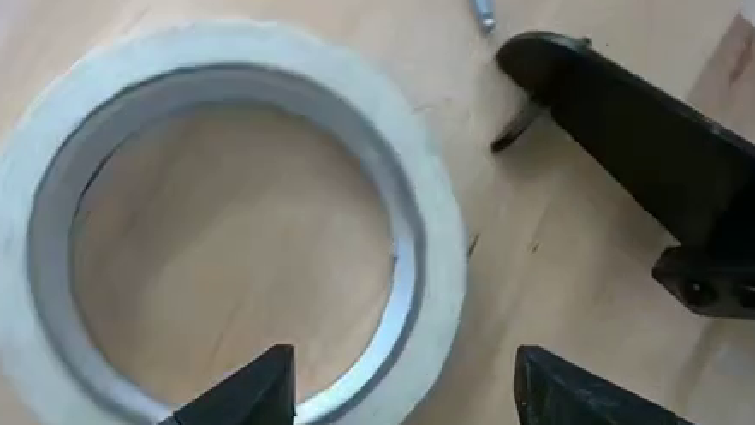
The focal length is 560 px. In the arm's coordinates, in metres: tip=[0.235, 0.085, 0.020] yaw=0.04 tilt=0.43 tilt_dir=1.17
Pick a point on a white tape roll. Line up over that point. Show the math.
White tape roll: at (225, 256)
Going straight down, the gripper lands at: (386, 360)
Gap right in the image ≈ -0.038 m
Gap up in the image ≈ 0.025 m
Image right, in the arm's axes = (cos(yaw), sin(yaw)) = (cos(0.04), sin(0.04)) = (0.999, 0.040)
Image up, in the arm's axes = (-sin(yaw), cos(yaw)) = (-0.040, 0.999)
Move = gap right · image right + gap up · image up = -0.038 · (0.999, 0.040) + 0.025 · (-0.040, 0.999) = (-0.039, 0.023) m
Goal = tip + move = (0.235, 0.085) + (-0.039, 0.023) = (0.196, 0.108) m
Length of the move = √((-0.039)² + 0.023²) = 0.045 m
Already lined up (within 0.02 m)? 0.045 ≥ 0.02, so no
